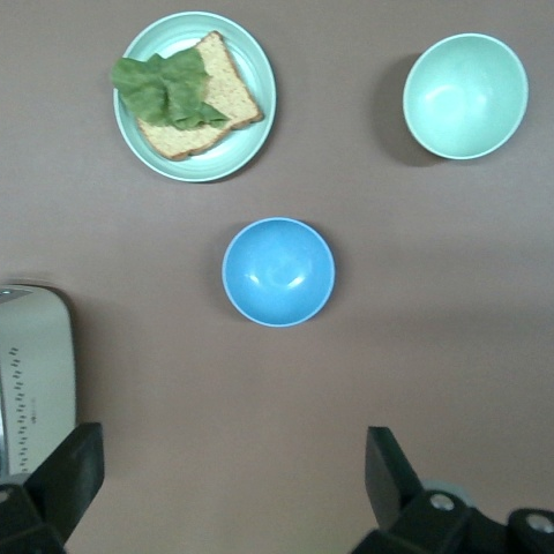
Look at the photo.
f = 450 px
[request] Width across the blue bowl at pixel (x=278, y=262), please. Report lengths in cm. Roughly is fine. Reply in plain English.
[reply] The real-world width of the blue bowl at pixel (x=278, y=262) is close to 14 cm.
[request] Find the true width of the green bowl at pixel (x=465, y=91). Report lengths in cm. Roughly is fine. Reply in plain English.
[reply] The estimated width of the green bowl at pixel (x=465, y=91) is 14 cm.
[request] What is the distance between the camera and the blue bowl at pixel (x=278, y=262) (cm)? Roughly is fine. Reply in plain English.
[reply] From the viewpoint of this photo, the blue bowl at pixel (x=278, y=262) is 60 cm away.
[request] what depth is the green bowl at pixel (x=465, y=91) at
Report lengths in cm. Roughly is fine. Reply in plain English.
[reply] The green bowl at pixel (x=465, y=91) sits 54 cm from the camera.
